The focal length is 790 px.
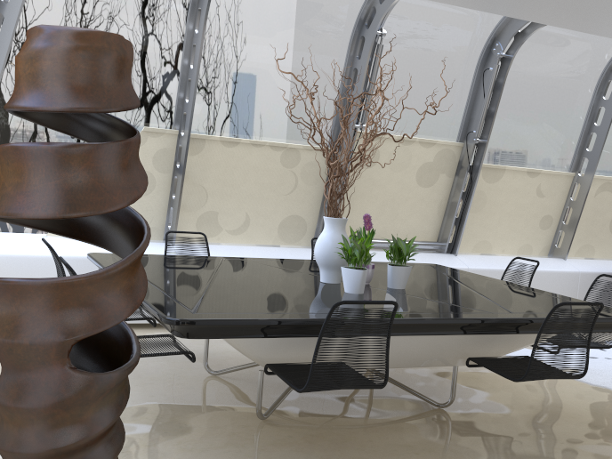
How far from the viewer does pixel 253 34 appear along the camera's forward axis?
23.2 ft

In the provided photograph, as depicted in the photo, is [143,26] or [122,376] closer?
[122,376]

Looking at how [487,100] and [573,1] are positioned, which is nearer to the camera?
[573,1]

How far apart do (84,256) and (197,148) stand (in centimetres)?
140

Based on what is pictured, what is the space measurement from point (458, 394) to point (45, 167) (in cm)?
393

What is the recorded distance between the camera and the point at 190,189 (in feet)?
24.0

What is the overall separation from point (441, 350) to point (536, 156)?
4642 millimetres

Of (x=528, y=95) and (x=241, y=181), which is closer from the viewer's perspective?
(x=241, y=181)

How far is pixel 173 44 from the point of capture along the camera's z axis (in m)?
6.85

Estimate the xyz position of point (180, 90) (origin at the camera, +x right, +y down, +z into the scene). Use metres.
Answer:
(-1.09, -1.21, 6.99)

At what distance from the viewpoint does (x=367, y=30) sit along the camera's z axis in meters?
7.22

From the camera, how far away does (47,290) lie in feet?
7.51

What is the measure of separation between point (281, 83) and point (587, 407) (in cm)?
390

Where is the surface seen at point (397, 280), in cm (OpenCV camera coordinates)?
(60, 34, 515)

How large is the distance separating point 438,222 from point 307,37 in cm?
253

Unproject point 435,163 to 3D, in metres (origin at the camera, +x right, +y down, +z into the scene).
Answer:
(1.35, -0.69, 8.19)

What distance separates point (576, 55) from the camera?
8.31 meters

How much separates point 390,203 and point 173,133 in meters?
2.40

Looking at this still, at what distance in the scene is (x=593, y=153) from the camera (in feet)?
28.6

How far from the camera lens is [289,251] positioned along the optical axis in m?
7.63

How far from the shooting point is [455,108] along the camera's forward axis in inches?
319

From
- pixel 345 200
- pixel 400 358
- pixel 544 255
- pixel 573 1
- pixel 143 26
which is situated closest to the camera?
pixel 400 358

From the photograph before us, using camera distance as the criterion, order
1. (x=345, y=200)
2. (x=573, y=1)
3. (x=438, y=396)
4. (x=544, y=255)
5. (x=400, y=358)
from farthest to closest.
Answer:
(x=544, y=255) > (x=345, y=200) > (x=573, y=1) > (x=438, y=396) > (x=400, y=358)
